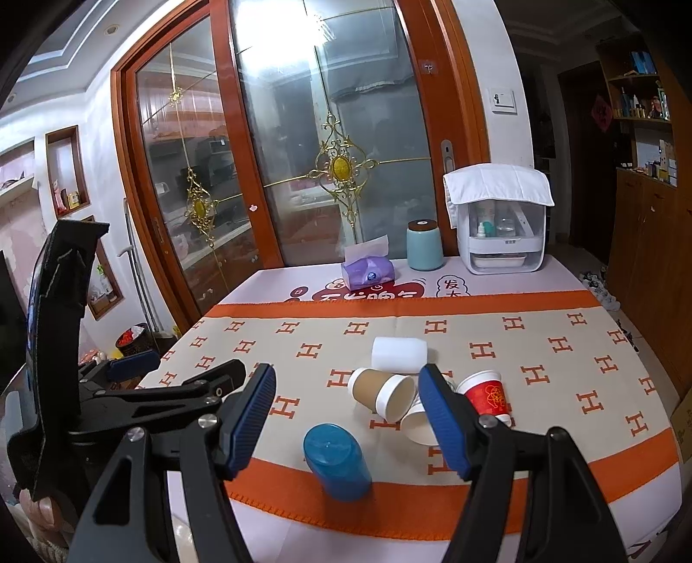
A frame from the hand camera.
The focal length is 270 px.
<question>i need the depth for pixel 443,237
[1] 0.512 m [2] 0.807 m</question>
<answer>2</answer>
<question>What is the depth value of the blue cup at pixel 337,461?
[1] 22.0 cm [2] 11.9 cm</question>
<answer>1</answer>
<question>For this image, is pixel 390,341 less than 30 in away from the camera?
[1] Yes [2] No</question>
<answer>1</answer>
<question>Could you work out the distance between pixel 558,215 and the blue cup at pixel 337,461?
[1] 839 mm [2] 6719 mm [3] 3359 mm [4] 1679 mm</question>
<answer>3</answer>
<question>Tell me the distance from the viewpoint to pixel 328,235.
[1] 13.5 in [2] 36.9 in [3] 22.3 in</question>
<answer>2</answer>
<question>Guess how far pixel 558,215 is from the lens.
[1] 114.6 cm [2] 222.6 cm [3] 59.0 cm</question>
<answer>2</answer>
